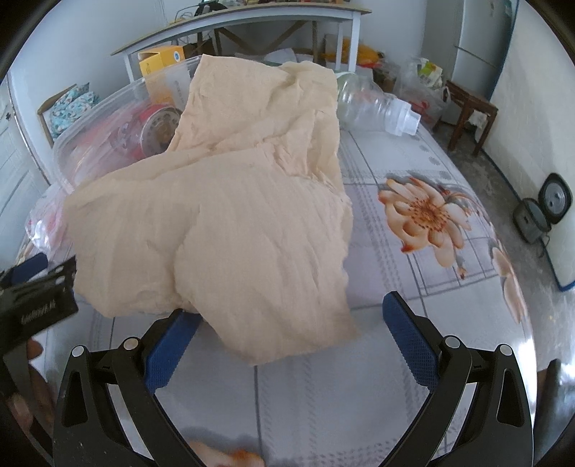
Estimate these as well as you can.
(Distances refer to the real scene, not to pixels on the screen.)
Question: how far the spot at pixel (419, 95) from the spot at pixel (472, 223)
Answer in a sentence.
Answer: The spot at pixel (419, 95) and the spot at pixel (472, 223) sit about 143.3 centimeters from each other.

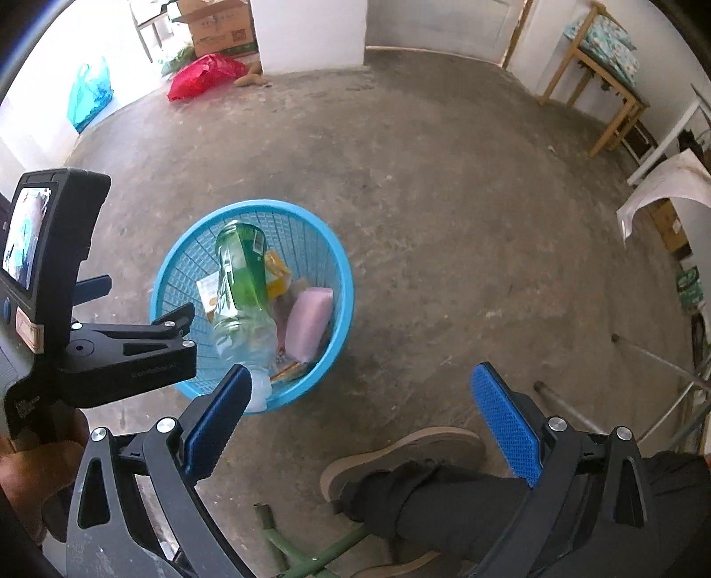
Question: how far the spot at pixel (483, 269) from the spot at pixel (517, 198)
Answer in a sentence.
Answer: The spot at pixel (483, 269) and the spot at pixel (517, 198) sit about 27.3 centimeters from each other.

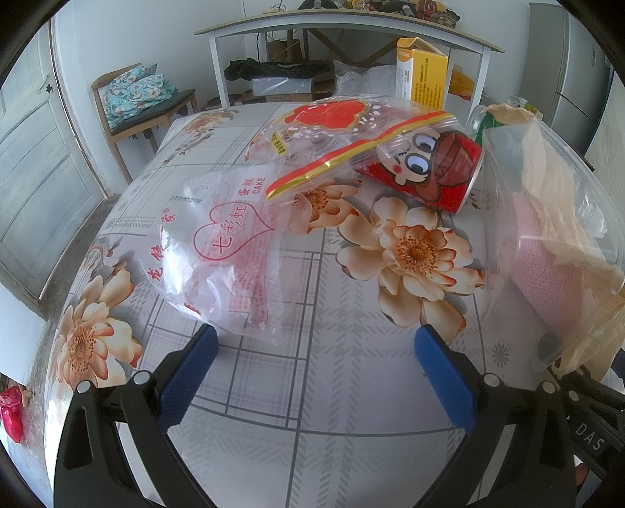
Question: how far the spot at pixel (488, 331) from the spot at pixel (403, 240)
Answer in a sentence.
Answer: The spot at pixel (488, 331) and the spot at pixel (403, 240) sit about 8.1 centimeters from each other.

